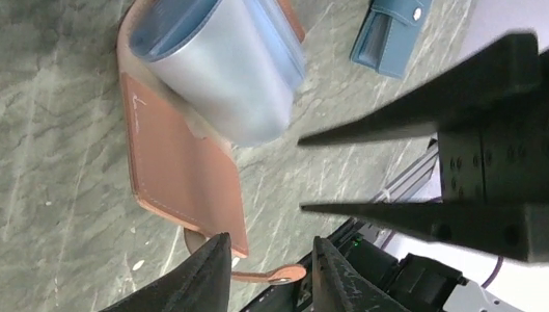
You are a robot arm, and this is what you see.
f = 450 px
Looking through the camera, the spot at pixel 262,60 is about 23 cm away.
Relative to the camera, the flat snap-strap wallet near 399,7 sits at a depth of 35 cm.
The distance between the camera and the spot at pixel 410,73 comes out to 49 cm.
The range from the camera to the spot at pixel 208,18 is 19 cm.
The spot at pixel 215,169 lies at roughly 24 cm from the camera.
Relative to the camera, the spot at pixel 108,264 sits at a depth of 25 cm.
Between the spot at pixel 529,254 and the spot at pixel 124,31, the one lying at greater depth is the spot at pixel 124,31.
